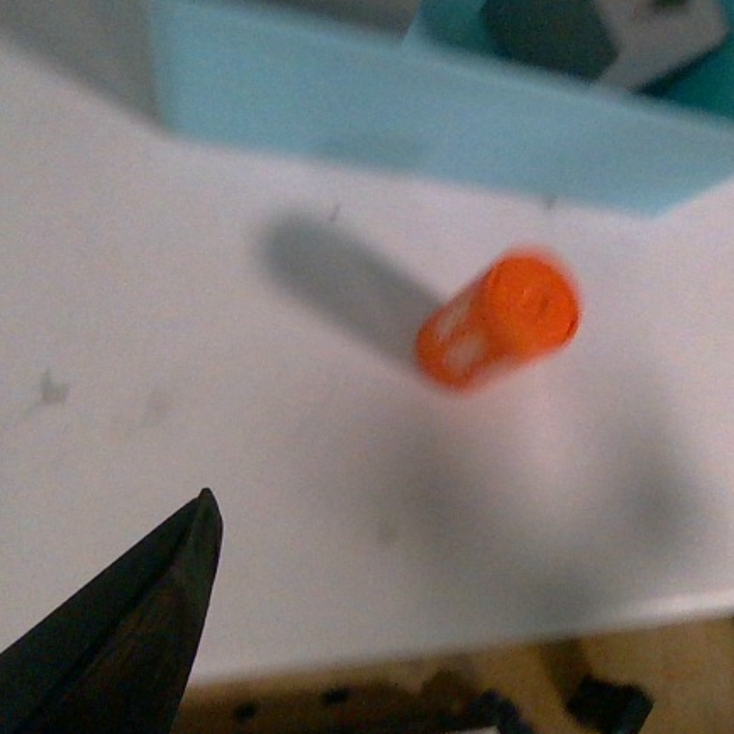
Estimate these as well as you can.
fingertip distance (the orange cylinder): 18.2 cm
